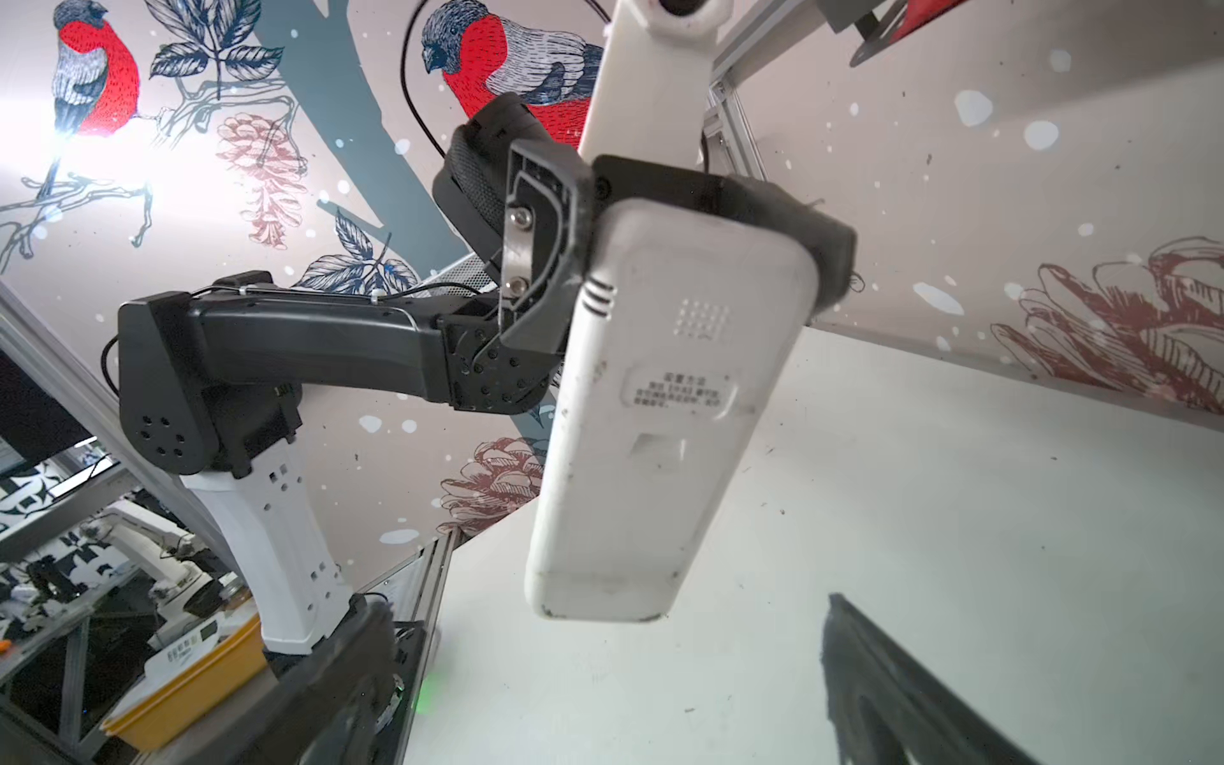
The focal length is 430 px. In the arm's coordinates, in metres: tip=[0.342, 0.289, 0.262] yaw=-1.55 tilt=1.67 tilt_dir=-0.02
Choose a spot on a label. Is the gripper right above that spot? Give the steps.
Label: pixel (679, 391)
Going straight down, the gripper lands: below the image
Gap right in the image ≈ 0.034 m
Gap up in the image ≈ 0.026 m
Image right, in the arm's axes = (cos(yaw), sin(yaw)) = (cos(-1.55), sin(-1.55)) = (0.021, -1.000)
Image up, in the arm's axes = (-sin(yaw), cos(yaw)) = (1.000, 0.021)
Move = gap right × image right + gap up × image up = 0.034 × (0.021, -1.000) + 0.026 × (1.000, 0.021) = (0.027, -0.033) m
Goal = tip + move = (0.342, 0.289) + (0.027, -0.033) = (0.369, 0.256) m
Distance to move = √(0.027² + (-0.033)²) = 0.043 m
Lined up (within 0.02 m)? 0.043 ≥ 0.02, so no
